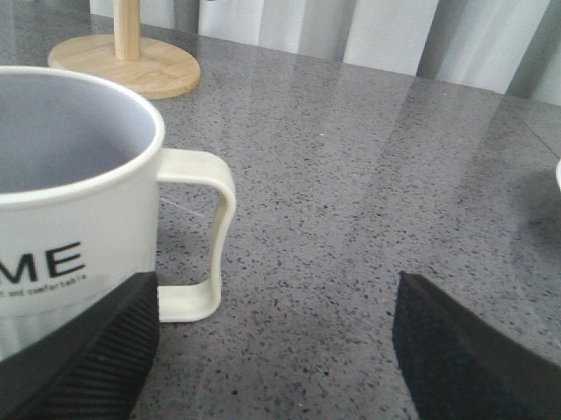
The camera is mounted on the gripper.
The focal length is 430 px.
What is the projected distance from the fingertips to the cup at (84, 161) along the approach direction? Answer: Close to 0.073 m.
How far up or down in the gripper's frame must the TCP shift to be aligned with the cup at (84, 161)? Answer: It's 0.024 m up in the gripper's frame.
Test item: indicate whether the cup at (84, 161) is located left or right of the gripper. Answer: Confirmed: left.
